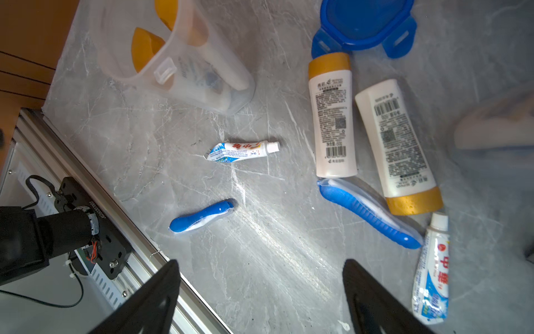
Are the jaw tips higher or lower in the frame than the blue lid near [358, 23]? lower
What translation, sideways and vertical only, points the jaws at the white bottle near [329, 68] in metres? 0.07 to the right; 0.08 up
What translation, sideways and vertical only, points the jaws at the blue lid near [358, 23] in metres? 0.10 to the right; 0.12 up
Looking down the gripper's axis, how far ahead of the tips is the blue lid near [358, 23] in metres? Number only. 0.17
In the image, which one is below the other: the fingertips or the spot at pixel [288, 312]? the spot at pixel [288, 312]
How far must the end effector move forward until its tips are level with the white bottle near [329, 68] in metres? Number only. 0.15
